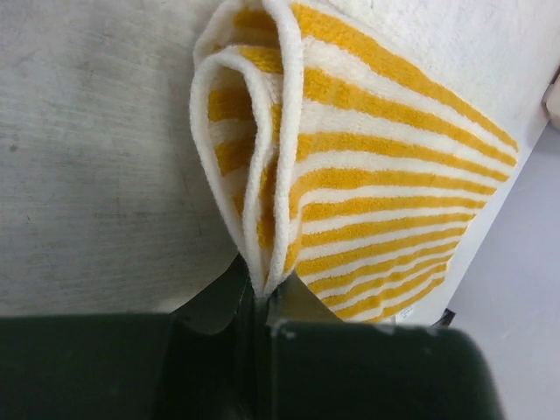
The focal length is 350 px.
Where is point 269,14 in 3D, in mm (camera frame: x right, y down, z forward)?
(-3, -55, 94)

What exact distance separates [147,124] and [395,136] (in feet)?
0.410

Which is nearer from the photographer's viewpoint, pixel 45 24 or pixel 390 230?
pixel 45 24

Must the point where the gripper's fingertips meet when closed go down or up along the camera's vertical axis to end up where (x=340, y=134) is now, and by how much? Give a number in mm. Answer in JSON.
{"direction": "up", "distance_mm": 50}

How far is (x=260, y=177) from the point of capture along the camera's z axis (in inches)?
3.87

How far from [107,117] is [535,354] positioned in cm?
79.9

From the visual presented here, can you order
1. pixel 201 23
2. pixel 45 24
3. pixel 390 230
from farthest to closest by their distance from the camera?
pixel 390 230 → pixel 201 23 → pixel 45 24

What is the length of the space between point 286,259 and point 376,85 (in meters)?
0.088

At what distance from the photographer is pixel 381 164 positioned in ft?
0.585

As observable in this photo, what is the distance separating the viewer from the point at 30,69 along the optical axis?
7.7 cm

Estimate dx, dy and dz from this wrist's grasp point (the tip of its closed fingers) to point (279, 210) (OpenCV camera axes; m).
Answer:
(0.005, -0.018, -0.048)

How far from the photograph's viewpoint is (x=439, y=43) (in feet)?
0.657

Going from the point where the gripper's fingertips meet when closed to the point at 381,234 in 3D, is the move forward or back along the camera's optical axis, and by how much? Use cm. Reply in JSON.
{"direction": "forward", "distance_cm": 7.0}

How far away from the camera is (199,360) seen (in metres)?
0.047

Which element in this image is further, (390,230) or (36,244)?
(390,230)

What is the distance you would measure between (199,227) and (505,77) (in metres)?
0.326

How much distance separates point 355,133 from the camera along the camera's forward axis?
0.150 metres

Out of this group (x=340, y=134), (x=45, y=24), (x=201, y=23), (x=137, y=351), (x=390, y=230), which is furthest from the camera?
(x=390, y=230)

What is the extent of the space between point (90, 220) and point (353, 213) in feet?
0.402

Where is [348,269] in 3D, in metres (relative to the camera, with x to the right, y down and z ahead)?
(0.042, 0.033, 0.205)

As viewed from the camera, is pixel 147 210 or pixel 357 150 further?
pixel 357 150

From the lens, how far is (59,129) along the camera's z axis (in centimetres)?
8.6

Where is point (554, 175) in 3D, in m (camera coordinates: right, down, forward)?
(0.489, -0.068, 0.602)

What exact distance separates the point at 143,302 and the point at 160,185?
0.048m

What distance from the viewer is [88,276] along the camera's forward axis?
11.0 centimetres

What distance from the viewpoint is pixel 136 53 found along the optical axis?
0.091m

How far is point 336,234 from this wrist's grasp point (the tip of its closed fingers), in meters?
0.045
